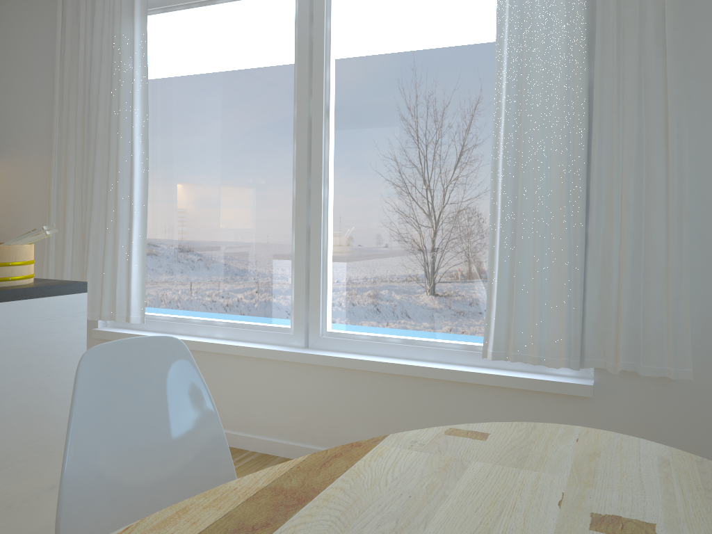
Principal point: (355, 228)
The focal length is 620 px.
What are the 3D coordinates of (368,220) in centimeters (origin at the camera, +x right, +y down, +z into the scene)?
(6, -4, 302)

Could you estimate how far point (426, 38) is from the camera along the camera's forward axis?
2.89m

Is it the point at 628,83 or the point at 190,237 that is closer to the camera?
the point at 628,83

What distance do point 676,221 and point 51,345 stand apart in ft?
7.55

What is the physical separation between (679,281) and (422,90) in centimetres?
138

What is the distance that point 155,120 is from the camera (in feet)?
11.7

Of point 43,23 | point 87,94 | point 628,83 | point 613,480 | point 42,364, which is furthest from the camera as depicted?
point 43,23

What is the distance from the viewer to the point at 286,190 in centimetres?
321

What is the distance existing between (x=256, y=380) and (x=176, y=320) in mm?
649

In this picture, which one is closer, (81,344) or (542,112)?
(81,344)

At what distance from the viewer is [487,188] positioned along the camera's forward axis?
2.78 metres

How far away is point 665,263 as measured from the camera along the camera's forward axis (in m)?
2.34

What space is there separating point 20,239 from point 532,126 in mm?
1967

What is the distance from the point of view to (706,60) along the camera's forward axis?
2342 millimetres

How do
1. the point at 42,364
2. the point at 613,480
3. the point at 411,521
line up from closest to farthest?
the point at 411,521, the point at 613,480, the point at 42,364

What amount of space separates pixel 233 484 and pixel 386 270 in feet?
6.48

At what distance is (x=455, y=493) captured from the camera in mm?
1025

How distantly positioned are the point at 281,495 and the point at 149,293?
9.16ft

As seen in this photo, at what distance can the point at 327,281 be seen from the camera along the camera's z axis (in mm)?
3090

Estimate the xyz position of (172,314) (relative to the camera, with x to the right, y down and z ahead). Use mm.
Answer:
(-1045, 493, 3512)

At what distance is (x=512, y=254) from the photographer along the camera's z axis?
2582 millimetres

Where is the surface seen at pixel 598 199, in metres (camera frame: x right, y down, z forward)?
(0.95, -0.11, 2.42)

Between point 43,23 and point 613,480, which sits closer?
point 613,480
